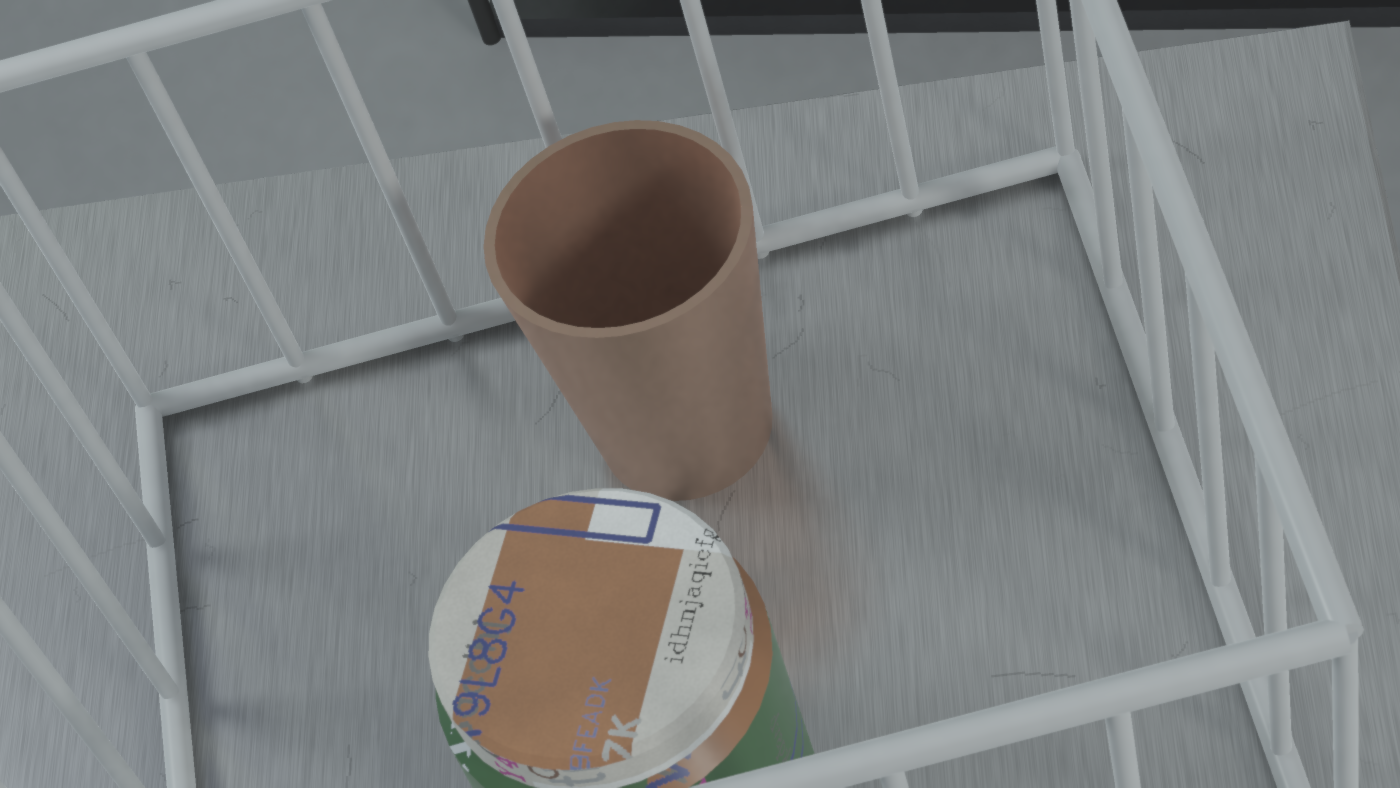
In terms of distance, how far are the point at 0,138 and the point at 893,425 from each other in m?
1.17

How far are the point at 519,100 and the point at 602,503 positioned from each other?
111.8 cm

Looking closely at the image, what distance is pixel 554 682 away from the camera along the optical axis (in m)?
0.65

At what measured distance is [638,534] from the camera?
2.178 feet

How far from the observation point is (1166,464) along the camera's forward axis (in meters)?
0.76

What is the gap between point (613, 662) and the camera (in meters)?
0.65

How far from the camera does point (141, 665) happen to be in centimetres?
76.1

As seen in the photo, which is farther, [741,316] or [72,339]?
[72,339]

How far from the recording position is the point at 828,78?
172.7cm

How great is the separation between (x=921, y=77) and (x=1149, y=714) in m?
1.02

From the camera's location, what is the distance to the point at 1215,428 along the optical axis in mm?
675

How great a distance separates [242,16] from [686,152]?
0.398 ft

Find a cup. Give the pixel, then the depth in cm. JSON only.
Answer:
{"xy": [632, 261], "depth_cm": 78.6}

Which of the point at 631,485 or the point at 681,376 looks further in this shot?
the point at 631,485

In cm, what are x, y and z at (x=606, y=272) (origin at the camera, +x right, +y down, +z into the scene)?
(-2.6, -3.4, 78.5)

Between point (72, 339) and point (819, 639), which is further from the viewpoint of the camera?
point (72, 339)

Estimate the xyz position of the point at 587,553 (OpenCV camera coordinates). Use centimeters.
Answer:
(-2.7, 3.8, 66.4)

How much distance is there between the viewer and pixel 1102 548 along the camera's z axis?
75.7 cm
